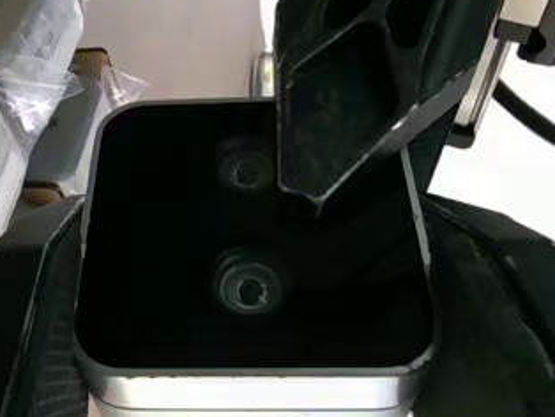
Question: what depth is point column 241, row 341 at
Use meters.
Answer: 0.083

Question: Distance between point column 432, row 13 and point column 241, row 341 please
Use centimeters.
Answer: 4.5

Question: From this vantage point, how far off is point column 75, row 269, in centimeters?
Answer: 8.7

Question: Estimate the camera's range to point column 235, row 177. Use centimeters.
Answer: 9.4

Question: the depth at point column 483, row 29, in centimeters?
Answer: 9.0

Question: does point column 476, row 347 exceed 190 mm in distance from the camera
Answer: No.

